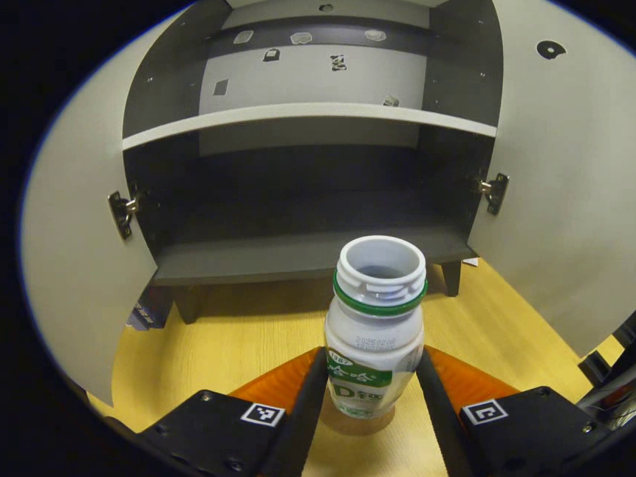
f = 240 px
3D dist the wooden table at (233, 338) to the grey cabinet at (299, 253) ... 18.4 centimetres
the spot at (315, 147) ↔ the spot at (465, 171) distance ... 30.8 centimetres
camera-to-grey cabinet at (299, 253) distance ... 33.2 centimetres
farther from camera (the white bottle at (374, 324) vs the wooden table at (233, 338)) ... The wooden table
